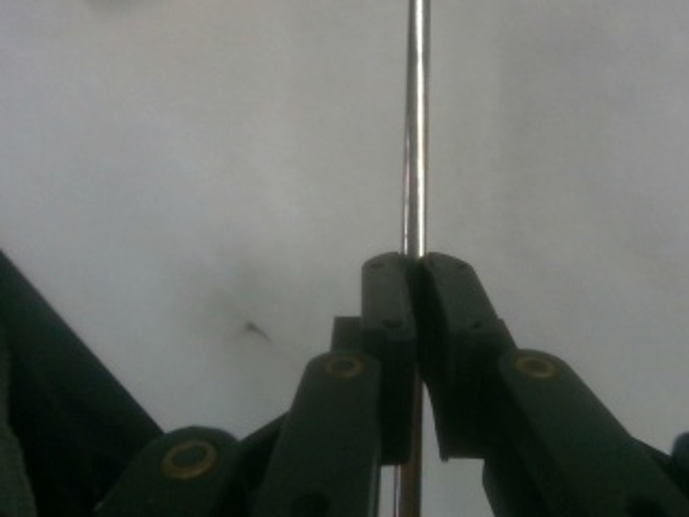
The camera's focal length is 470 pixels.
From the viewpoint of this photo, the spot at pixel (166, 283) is 16 cm away.
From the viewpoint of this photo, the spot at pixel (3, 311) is 23 cm away.
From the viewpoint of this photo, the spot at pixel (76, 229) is 16 cm away.
